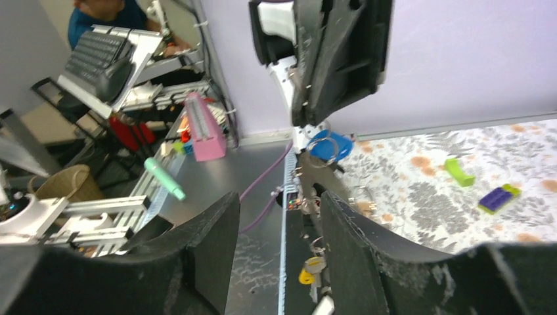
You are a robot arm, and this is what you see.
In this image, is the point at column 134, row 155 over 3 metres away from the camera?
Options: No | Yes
No
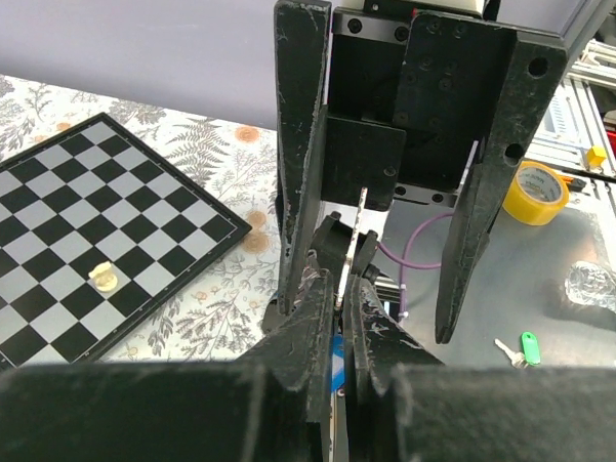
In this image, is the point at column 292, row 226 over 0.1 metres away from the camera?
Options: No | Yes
Yes
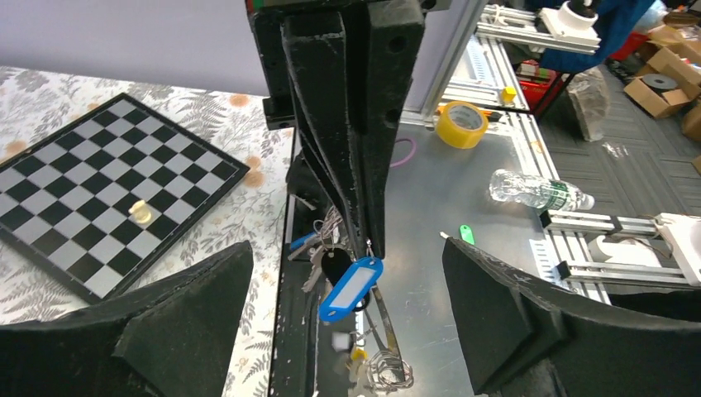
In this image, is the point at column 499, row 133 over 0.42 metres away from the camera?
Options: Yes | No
Yes
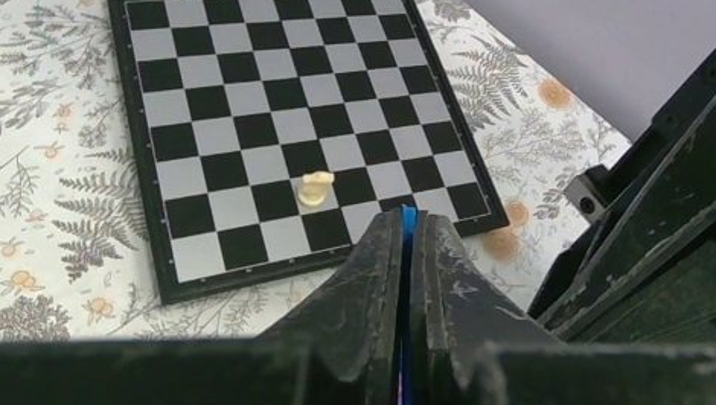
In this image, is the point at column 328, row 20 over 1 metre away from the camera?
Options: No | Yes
No
